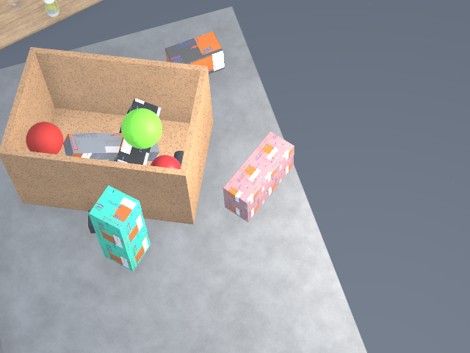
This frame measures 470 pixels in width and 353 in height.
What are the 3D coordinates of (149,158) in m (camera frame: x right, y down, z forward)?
(-0.182, -0.038, 2.123)

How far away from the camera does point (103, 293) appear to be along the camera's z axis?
207.1 cm

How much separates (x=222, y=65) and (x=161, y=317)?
62.1cm

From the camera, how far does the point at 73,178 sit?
6.666 feet

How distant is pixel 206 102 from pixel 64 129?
361mm

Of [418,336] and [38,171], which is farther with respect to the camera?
[418,336]

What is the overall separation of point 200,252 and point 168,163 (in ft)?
0.655

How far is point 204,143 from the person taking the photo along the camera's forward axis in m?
2.156

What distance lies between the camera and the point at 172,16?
11.445 feet

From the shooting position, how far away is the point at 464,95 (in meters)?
3.294

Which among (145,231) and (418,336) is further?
(418,336)

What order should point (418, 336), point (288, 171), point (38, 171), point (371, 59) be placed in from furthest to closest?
point (371, 59) > point (418, 336) > point (288, 171) > point (38, 171)

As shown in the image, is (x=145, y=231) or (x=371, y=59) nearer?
(x=145, y=231)

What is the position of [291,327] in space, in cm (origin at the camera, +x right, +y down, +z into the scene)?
(11.4, 30.6, 202.2)

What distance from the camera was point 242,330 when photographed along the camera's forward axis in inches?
79.62

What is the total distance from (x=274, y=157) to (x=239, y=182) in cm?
9.2

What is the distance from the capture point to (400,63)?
3362mm

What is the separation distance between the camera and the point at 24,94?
6.772 feet

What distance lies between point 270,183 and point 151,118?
0.296m

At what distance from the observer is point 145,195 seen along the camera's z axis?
6.732 ft

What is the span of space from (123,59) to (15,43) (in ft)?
4.882

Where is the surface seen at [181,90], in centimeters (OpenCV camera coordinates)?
(-11.6, -18.5, 213.9)

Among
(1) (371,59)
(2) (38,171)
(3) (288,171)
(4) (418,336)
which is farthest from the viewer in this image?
(1) (371,59)
